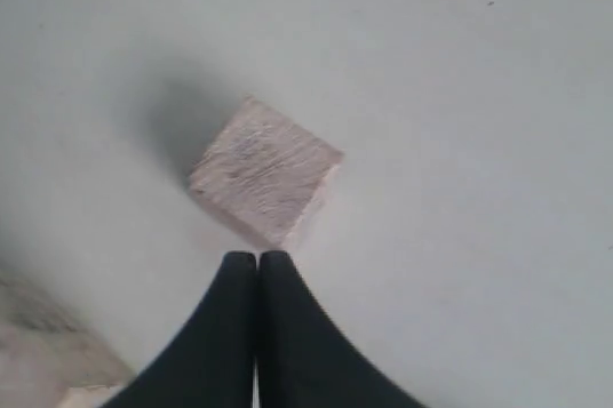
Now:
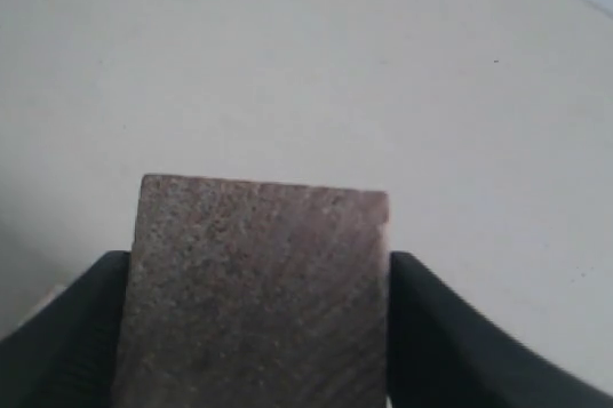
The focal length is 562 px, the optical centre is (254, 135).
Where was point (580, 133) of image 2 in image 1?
[603, 83]
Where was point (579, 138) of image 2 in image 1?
[601, 90]
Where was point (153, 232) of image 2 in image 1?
moved
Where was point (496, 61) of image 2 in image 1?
[495, 6]
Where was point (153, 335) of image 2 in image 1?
moved
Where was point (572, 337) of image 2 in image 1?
[600, 332]
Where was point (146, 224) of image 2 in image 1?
moved
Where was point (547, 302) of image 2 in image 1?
[565, 287]
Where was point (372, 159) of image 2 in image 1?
[344, 121]
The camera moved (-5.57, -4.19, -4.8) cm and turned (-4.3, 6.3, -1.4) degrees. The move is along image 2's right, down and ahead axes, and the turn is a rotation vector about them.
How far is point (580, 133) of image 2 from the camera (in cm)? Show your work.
Same point in image 1: (603, 83)
Lens distortion: small
Corrected for the turn = (603, 83) rotated by (4.3, -6.3, 1.4) degrees = (527, 52)
Parallax in y = 52 - 133 = -81 px
Pixels from centre = 52 - 135 = -83 px
Depth = (focal length * move down - pixels from centre * move ahead) / parallax = (562 * (-4.19) - (-83) * (-4.8)) / (-81) = (-2354.78 - 398.4) / (-81) = -2753.18 / (-81) = 34.0 cm
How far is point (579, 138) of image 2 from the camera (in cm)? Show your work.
Same point in image 1: (601, 90)
Lens distortion: small
Corrected for the turn = (601, 90) rotated by (4.3, -6.3, 1.4) degrees = (525, 58)
Parallax in y = 58 - 138 = -80 px
Pixels from centre = 58 - 135 = -77 px
Depth = (focal length * move down - pixels from centre * move ahead) / parallax = (562 * (-4.19) - (-77) * (-4.8)) / (-80) = (-2354.78 - 369.6) / (-80) = -2724.38 / (-80) = 34.1 cm
